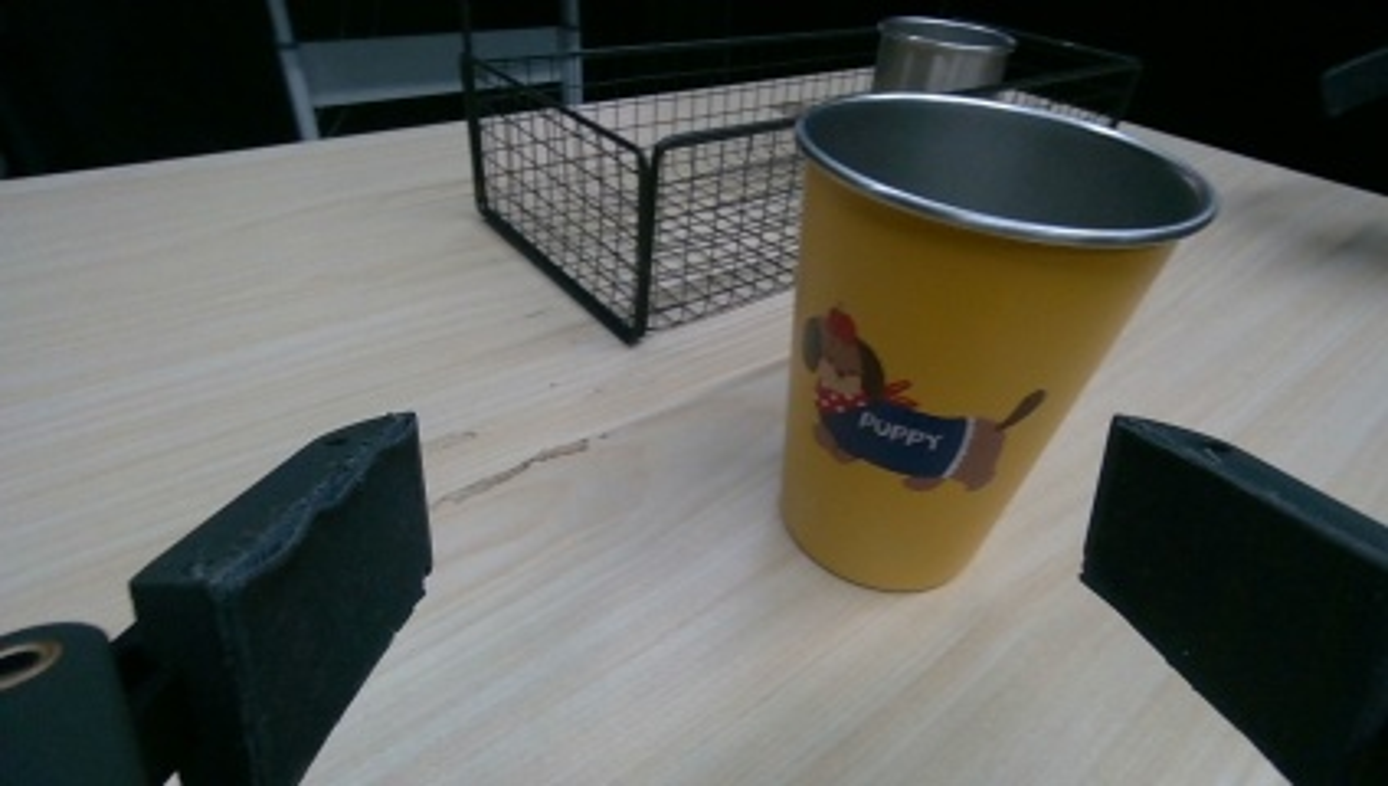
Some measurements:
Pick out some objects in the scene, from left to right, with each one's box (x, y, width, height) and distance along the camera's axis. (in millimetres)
yellow metal cup: [782, 95, 432, 495], 126 mm
silver metal cup: [874, 16, 141, 76], 379 mm

